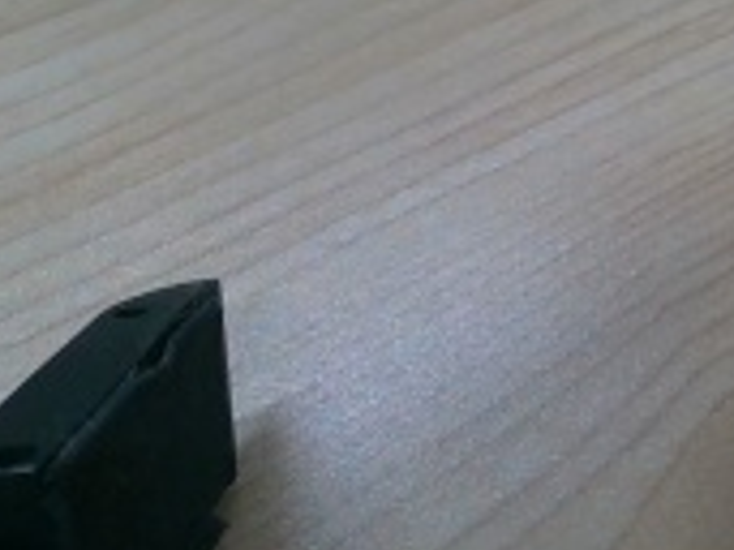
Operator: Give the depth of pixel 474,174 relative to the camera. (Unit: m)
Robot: 0.12 meters
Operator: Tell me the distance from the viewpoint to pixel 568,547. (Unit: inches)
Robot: 4 inches
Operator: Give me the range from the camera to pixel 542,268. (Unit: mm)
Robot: 116 millimeters
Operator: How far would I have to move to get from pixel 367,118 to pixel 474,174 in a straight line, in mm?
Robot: 18 millimeters
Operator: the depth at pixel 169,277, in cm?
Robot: 12 centimeters
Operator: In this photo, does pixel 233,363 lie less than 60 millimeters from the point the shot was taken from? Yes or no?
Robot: No
